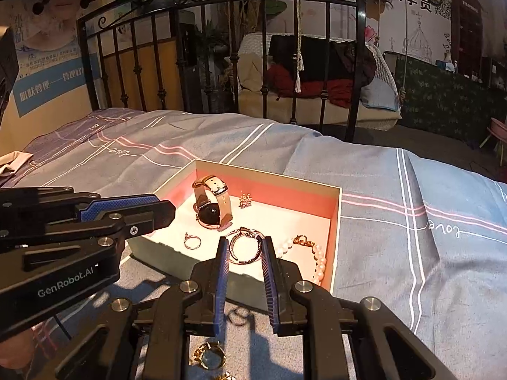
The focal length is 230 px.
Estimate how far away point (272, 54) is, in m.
1.386
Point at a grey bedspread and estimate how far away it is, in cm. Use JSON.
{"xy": [409, 240], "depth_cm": 22.2}
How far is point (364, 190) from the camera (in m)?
0.306
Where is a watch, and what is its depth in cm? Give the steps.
Location: (212, 215)
Endpoints: (207, 176), (216, 228)
Apparent span = sqrt((216 - 207)**2 + (228 - 176)**2) = 53 px
Actual span ~ 6.2 cm
Distance = focal length * actual span / apparent span = 230 * 6.2 / 53 = 26.9 cm
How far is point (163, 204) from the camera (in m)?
0.140
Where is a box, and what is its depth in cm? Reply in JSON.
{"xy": [288, 207], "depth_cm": 28.6}
